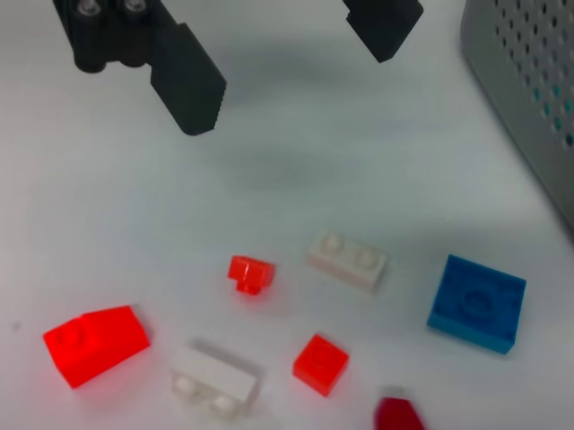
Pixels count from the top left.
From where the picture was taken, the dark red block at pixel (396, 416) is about 7.4 inches away.
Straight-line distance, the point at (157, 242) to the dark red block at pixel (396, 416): 4.8 inches.
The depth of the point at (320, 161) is 10.7 inches.
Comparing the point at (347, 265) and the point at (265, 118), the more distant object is the point at (265, 118).
